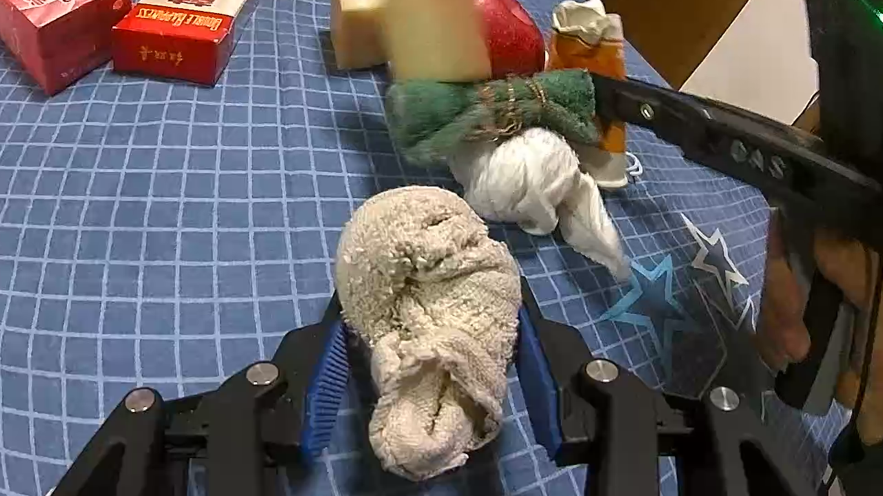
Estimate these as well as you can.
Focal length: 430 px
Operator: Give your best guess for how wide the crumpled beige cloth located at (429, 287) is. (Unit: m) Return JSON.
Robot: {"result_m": 0.036}
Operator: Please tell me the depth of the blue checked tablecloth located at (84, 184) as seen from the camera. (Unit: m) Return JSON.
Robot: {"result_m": 0.104}
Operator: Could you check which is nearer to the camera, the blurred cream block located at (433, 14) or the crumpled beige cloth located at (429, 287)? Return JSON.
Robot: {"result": "crumpled beige cloth"}
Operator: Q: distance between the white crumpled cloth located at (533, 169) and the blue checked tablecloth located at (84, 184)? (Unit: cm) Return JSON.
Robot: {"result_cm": 15.0}
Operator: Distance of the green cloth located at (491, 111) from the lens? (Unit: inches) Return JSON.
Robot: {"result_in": 5.4}
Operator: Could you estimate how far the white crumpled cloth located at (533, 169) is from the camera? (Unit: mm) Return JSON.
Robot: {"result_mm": 136}
